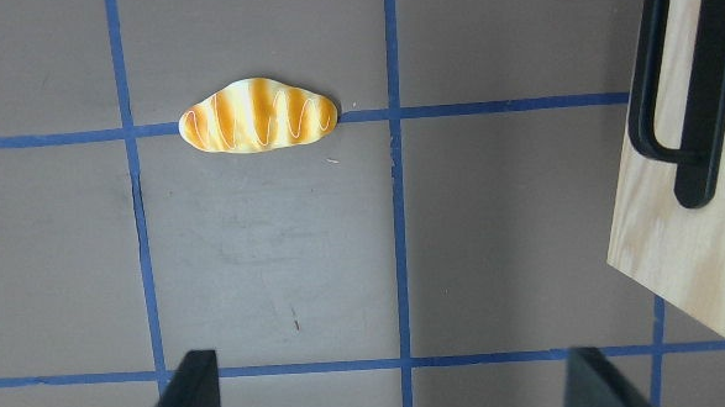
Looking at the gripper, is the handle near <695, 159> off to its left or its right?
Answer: right
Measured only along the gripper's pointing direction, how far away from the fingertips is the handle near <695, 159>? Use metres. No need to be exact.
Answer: 0.13 metres
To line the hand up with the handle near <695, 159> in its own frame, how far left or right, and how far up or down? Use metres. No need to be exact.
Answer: right by 0.15 metres; up by 0.04 metres
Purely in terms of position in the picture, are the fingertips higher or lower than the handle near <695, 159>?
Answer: lower
